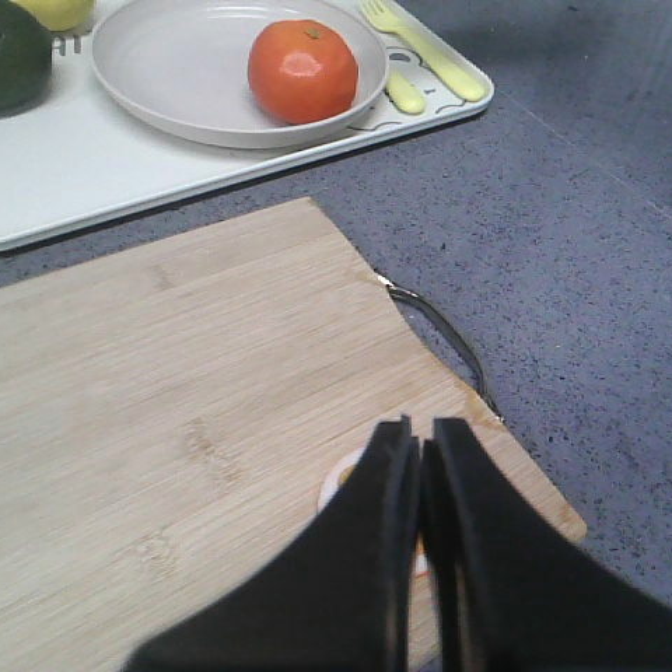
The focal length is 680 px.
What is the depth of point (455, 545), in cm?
8.7
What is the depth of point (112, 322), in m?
0.320
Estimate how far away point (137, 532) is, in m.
0.259
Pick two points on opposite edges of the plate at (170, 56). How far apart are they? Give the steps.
Real size ≈ 18.8 cm
Opposite edges: (95, 74), (387, 74)
Size in pixels = 387 − 95 = 292 px
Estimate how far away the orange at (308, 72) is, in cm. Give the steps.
Real size ≈ 6.8 cm
Opposite edges: (248, 72), (357, 72)
Size in pixels = 357 − 248 = 109 px
Depth = focal length × real size ÷ size in pixels = 680 × 6.8 ÷ 109 = 42.4 cm
